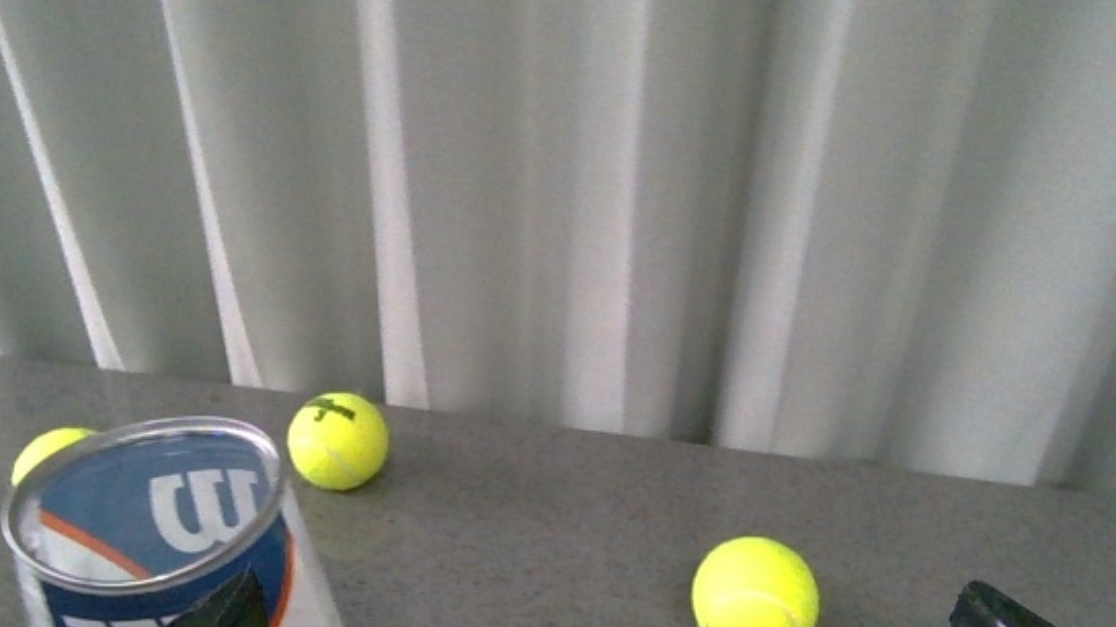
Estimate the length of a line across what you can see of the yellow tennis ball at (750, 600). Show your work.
Actual span ≈ 6.6 cm
Opposite edges: (692, 600), (817, 600)
Span in the image = 817 − 692 = 125 px
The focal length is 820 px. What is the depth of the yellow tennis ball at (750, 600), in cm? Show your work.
Distance = focal length × actual span ÷ span in the image = 820 × 6.6 ÷ 125 = 43.3 cm
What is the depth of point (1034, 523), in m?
0.577
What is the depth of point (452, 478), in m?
0.611
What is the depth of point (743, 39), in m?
0.520
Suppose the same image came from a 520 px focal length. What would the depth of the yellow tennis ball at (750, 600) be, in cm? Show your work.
Distance = focal length × actual span ÷ span in the image = 520 × 6.6 ÷ 125 = 27.5 cm
